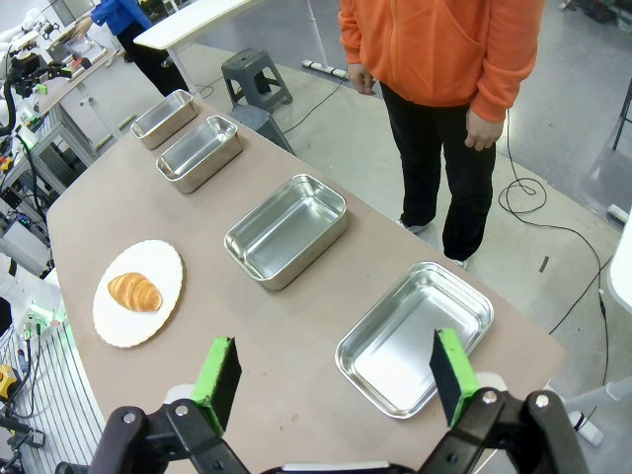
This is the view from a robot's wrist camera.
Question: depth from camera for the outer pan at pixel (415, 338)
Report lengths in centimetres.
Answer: 45.4

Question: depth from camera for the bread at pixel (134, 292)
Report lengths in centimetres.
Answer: 57.1

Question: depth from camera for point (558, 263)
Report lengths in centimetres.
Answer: 125.6

